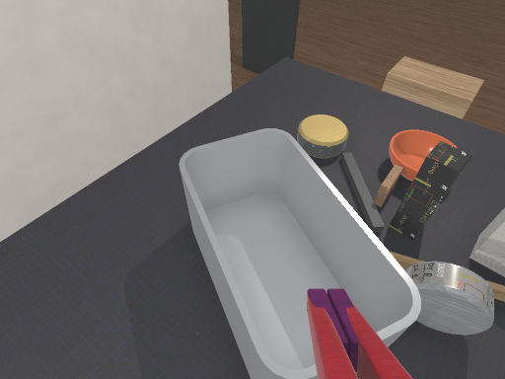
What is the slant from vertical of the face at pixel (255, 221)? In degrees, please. 90
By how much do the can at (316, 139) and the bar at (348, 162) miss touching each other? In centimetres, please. 0.6
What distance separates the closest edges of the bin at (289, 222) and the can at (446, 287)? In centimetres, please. 3.3
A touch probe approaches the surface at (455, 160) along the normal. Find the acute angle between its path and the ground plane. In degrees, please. 90
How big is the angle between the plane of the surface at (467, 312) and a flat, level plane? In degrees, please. 90
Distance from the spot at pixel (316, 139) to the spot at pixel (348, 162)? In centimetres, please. 6.4
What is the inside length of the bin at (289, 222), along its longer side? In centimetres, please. 25.2
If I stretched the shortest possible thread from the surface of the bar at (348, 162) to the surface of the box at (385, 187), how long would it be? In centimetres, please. 0.5
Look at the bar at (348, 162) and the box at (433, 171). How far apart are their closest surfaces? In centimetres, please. 1.3
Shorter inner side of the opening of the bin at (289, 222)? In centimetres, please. 13.0
